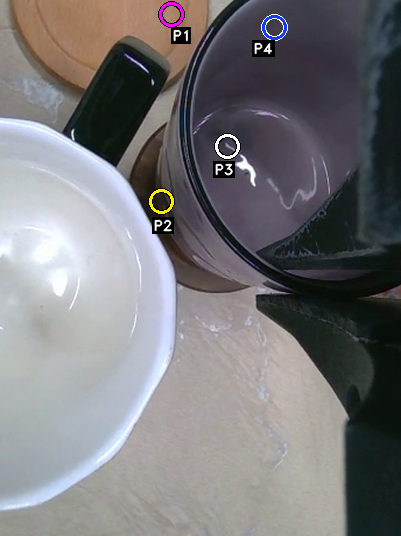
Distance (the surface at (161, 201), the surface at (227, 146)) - 4.0 centimetres
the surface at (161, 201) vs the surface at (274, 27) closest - the surface at (274, 27)
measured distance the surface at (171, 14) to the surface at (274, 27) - 8.5 centimetres
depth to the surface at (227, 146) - 20.7 centimetres
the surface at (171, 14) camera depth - 20.7 centimetres
